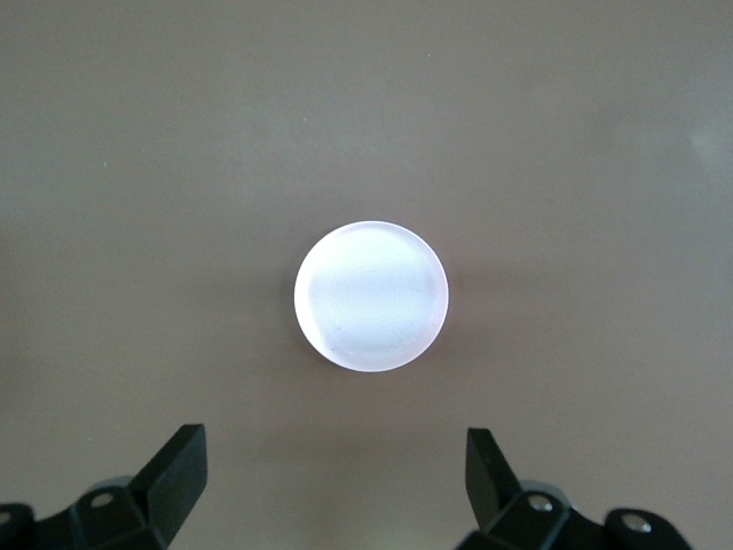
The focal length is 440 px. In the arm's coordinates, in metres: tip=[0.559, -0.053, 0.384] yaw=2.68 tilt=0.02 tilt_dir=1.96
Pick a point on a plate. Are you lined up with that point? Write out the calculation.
Plate: pixel (370, 283)
Going straight down, the gripper lands at: (351, 284)
Error right in the picture ≈ 0.023 m
Error up in the picture ≈ 0.001 m
Picture right, in the arm's axes = (cos(yaw), sin(yaw)) = (cos(2.68), sin(2.68)) = (-0.895, 0.445)
Picture up, in the arm's axes = (-sin(yaw), cos(yaw)) = (-0.445, -0.895)
Move = error right * picture right + error up * picture up = 0.023 * (-0.895, 0.445) + 0.001 * (-0.445, -0.895) = (-0.021, 0.009) m
Goal = tip + move = (0.559, -0.053) + (-0.021, 0.009) = (0.538, -0.044) m
Length of the move = sqrt((-0.021)^2 + 0.009^2) = 0.023 m
Lined up (within 0.02 m)? 0.023 >= 0.02, so no
